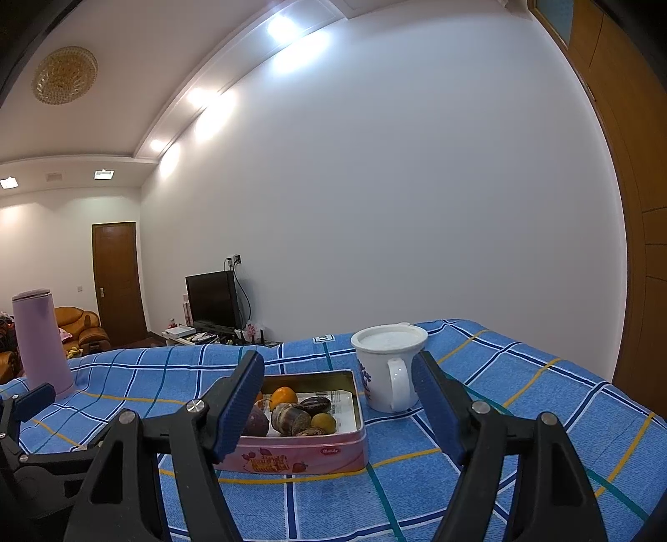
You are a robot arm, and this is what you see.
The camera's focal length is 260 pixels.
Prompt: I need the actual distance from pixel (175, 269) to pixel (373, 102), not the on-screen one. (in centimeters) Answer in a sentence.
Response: They're about 271.4 cm apart.

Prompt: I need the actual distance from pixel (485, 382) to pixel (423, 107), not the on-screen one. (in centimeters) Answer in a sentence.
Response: They're about 130.0 cm apart.

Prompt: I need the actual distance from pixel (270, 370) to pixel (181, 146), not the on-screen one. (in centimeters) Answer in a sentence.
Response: They're about 330.3 cm apart.

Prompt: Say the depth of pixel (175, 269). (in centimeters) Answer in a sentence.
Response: Its depth is about 263.1 cm.

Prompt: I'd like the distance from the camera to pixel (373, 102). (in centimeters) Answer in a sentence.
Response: That's 115.3 cm.

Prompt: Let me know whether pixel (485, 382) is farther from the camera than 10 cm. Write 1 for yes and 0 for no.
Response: 1

